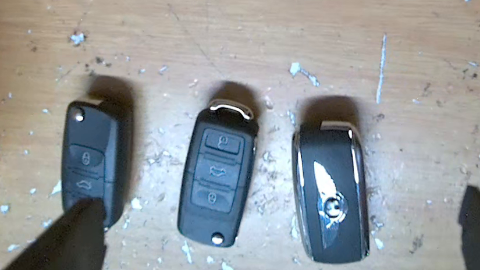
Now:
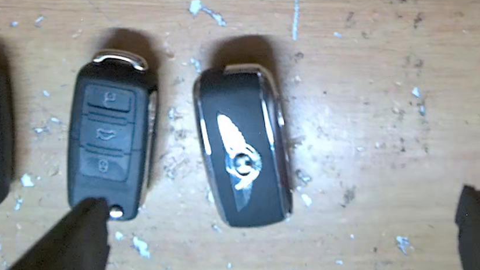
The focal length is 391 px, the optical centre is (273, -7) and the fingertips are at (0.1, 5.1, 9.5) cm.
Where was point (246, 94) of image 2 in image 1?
[339, 148]
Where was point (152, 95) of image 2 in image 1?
[254, 141]
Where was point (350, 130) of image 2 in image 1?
[421, 185]
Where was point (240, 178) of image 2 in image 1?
[329, 219]
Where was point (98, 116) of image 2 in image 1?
[212, 156]
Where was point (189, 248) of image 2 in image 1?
out of view
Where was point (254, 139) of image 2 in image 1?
[343, 187]
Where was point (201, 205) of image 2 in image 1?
[284, 239]
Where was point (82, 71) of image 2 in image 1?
[199, 116]
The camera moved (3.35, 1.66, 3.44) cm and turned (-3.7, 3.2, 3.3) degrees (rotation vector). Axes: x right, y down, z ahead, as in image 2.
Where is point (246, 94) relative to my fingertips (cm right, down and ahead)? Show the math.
Match in image 1: (339, 148)
Lens distortion: small
Without the rotation = (339, 148) rotated by (3.7, -3.2, -3.3) degrees = (323, 115)
Shift in x = 323 - 246 = 77 px
Pixels from centre = 323 - 273 = 50 px
Depth = (focal length * move right - pixels from centre * move ahead) / shift = (391 * 3.35 - 50 * 3.44) / 77 = (1309.85 - 172) / 77 = 1137.85 / 77 = 14.8 cm
Right of the camera ~ -1.0 cm
Down from the camera ~ 3.6 cm
From the fingertips = (right, down, depth) - fingertips = (-1.0, 3.6, 14.8) - (0.1, 5.1, 9.5) = (-1.1, -1.5, 5.3) cm
Between the fingers? no
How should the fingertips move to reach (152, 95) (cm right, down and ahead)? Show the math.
Match in image 1: (254, 141)
Lens distortion: small
Without the rotation = (254, 141) rotated by (3.7, -3.2, -3.3) degrees = (240, 115)
Shift in x = 240 - 152 = 88 px
Pixels from centre = 240 - 273 = -33 px
Depth = (focal length * move right - pixels from centre * move ahead) / shift = (391 * 3.35 - (-33) * 3.44) / 88 = (1309.85 - (-113.52)) / 88 = 1423.37 / 88 = 16.2 cm
Right of the camera ~ -5.0 cm
Down from the camera ~ 3.9 cm
From the fingertips = (right, down, depth) - fingertips = (-5.0, 3.9, 16.2) - (0.1, 5.1, 9.5) = (-5.1, -1.2, 6.7) cm
Between the fingers? no
